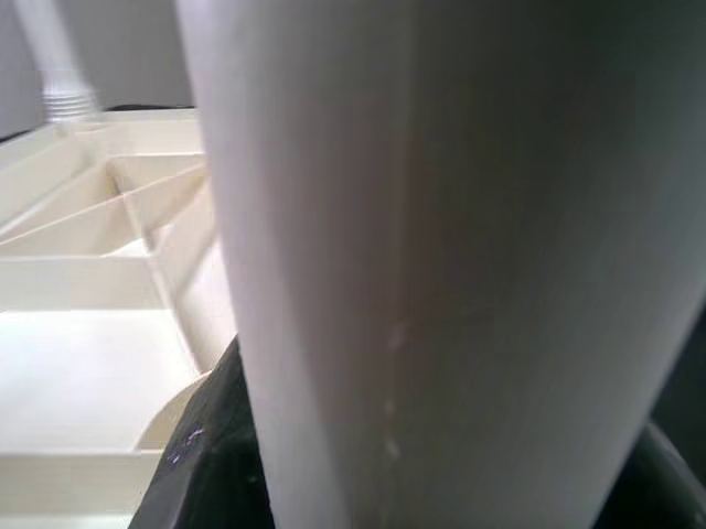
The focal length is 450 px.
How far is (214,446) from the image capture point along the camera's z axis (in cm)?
6.0

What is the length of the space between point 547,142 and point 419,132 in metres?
0.012

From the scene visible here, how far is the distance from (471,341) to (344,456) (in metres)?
0.025

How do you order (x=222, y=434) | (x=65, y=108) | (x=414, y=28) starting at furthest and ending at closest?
1. (x=65, y=108)
2. (x=222, y=434)
3. (x=414, y=28)

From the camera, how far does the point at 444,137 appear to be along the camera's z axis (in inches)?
1.71

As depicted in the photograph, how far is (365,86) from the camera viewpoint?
4.4cm

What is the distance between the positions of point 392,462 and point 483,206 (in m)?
0.037

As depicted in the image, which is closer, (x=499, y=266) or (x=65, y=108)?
(x=499, y=266)

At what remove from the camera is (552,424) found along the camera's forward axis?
0.057m

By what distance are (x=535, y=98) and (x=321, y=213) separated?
24 millimetres

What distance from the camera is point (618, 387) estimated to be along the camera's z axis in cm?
5.7

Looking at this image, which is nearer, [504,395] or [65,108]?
[504,395]

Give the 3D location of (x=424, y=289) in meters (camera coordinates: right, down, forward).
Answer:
(0.008, 0.003, 0.049)

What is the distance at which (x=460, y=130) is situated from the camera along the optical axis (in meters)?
0.043

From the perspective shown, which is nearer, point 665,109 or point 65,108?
point 665,109

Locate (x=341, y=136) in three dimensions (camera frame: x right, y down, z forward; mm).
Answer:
(-1, -13, 46)

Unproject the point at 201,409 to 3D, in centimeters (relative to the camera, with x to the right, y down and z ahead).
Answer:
(-2.2, 2.2, 6.4)

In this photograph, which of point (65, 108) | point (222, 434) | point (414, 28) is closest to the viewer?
point (414, 28)

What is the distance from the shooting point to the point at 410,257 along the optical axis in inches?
1.90

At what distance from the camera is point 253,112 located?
50mm

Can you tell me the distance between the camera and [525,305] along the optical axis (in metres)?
0.049

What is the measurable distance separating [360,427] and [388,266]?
23mm
